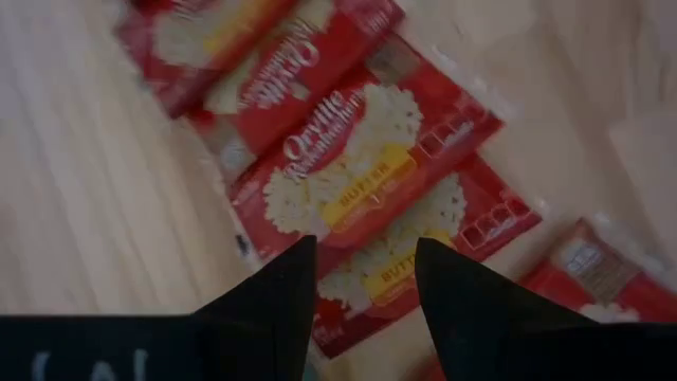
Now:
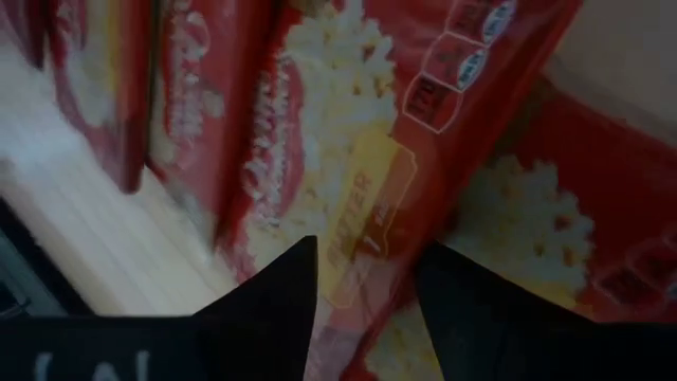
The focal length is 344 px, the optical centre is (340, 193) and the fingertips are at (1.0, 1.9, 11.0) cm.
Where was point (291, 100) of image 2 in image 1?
[353, 116]
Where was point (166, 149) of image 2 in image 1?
[231, 104]
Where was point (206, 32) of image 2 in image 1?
[320, 57]
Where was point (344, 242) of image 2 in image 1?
[356, 195]
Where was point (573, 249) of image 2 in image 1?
[456, 214]
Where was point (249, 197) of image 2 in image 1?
[285, 157]
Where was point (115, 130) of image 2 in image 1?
[195, 73]
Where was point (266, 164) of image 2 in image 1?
[311, 141]
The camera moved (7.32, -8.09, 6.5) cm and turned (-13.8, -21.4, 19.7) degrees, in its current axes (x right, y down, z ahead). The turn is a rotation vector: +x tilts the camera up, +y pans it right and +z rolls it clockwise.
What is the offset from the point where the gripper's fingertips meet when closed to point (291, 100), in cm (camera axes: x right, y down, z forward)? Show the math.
In image 1: (353, 116)
Lens distortion: small
With the camera's turn undone = (353, 116) rotated by (13.8, 21.4, -19.7) degrees = (447, -11)
Parallax in x = 447 − 291 = 156 px
Pixels from centre = 447 − 340 = 107 px
Depth = (focal length × move right − pixels from centre × move ahead) ÷ parallax = (344 × 7.32 − 107 × 6.5) ÷ 156 = (2518.08 − 695.5) ÷ 156 = 1822.58 ÷ 156 = 11.7 cm
Right of the camera = (x − centre x) × depth ÷ focal length = (291 − 340) × 11.7 ÷ 344 = -1.7 cm
Down from the camera = (y − centre y) × depth ÷ focal length = (100 − 193) × 11.7 ÷ 344 = -3.2 cm
From the fingertips = (right, down, depth) − fingertips = (-1.7, -3.2, 11.7) − (1.0, 1.9, 11.0) = (-2.7, -5.1, 0.7) cm
Between the fingers? no
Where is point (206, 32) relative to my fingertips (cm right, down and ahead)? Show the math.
In image 1: (320, 57)
Lens distortion: small
With the camera's turn undone = (320, 57) rotated by (13.8, 21.4, -19.7) degrees = (387, -61)
Parallax in x = 387 − 206 = 181 px
Pixels from centre = 387 − 340 = 47 px
Depth = (focal length × move right − pixels from centre × move ahead) ÷ parallax = (344 × 7.32 − 47 × 6.5) ÷ 181 = (2518.08 − 305.5) ÷ 181 = 2212.58 ÷ 181 = 12.2 cm
Right of the camera = (x − centre x) × depth ÷ focal length = (206 − 340) × 12.2 ÷ 344 = -4.8 cm
Down from the camera = (y − centre y) × depth ÷ focal length = (32 − 193) × 12.2 ÷ 344 = -5.7 cm
From the fingertips = (right, down, depth) − fingertips = (-4.8, -5.7, 12.2) − (1.0, 1.9, 11.0) = (-5.8, -7.6, 1.2) cm
Between the fingers? no
